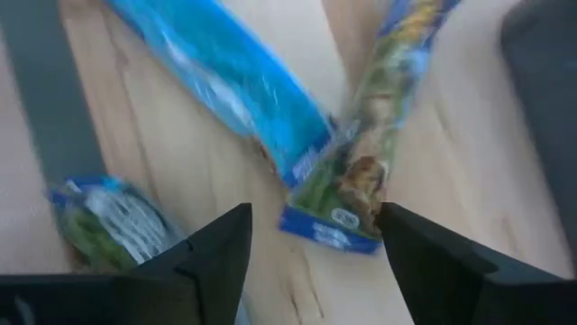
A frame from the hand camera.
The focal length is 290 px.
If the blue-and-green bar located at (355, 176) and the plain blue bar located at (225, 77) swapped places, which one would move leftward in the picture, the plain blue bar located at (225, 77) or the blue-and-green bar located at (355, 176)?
the blue-and-green bar
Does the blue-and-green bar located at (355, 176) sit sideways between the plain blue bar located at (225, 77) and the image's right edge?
yes
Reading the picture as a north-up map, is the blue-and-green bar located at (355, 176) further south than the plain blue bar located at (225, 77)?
yes
